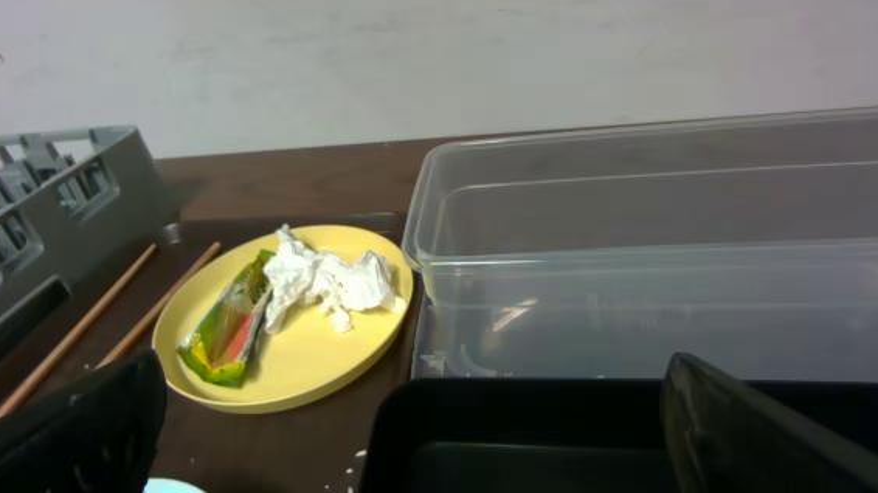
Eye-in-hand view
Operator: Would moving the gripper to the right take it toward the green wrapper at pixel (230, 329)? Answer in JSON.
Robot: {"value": false}
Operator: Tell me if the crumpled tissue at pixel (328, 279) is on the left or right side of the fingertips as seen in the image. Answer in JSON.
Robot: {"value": "left"}
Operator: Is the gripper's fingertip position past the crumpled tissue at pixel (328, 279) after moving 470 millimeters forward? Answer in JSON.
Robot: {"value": true}
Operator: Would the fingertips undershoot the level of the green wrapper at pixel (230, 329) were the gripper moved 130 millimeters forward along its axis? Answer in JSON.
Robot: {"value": true}
